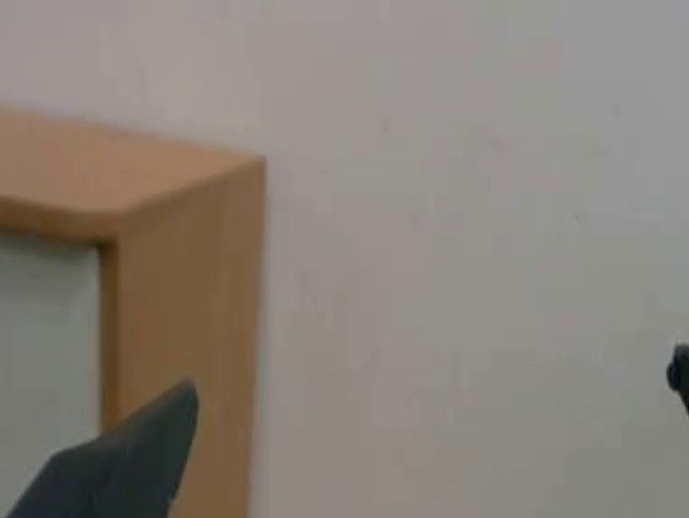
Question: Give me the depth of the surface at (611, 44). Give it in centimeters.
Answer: Estimated at 59.7 centimeters.

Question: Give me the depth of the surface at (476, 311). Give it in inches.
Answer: I'd estimate 25.8 inches.

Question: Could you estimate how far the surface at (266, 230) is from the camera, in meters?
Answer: 0.676 meters, roughly.

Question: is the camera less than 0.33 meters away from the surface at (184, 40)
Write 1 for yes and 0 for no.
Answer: 0

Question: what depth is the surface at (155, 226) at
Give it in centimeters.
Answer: It's about 40.3 centimeters away.

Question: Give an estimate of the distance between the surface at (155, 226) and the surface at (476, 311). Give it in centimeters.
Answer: Roughly 37.9 centimeters.

